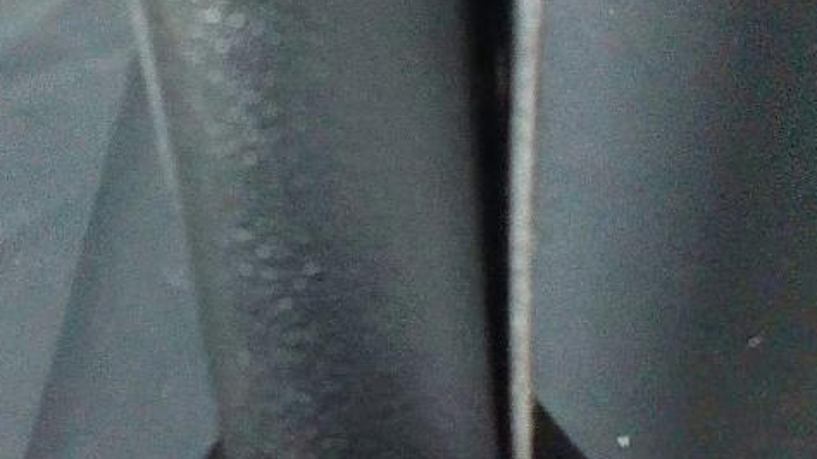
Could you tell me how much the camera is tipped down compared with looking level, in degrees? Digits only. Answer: 74
